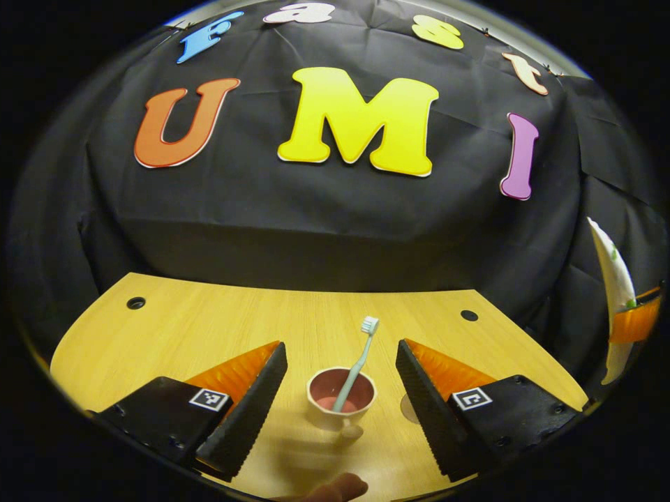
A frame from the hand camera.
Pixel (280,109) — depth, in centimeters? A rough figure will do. Around 36 centimeters
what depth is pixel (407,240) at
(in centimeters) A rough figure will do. Around 47 centimeters
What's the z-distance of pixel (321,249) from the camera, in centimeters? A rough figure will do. Around 45 centimeters
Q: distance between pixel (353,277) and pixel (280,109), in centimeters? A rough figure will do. Around 45 centimeters
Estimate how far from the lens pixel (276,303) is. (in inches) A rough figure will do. Around 16 inches
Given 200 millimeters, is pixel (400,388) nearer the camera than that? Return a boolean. False
